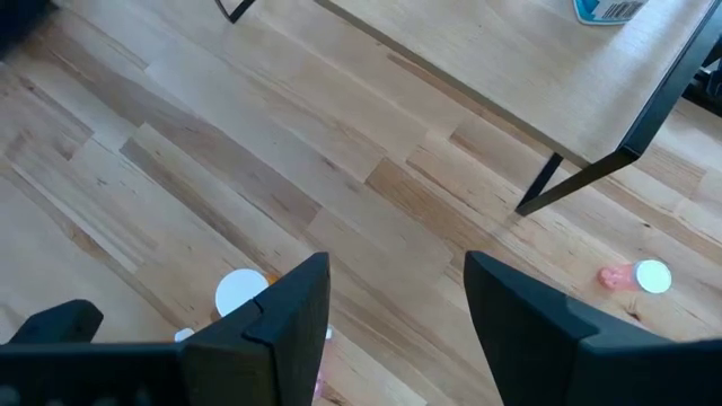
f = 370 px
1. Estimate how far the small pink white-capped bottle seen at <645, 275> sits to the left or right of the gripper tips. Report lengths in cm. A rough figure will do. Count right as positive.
+21
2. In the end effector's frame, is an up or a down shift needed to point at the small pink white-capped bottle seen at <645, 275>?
down
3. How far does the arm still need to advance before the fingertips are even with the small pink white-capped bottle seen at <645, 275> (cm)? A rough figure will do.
16
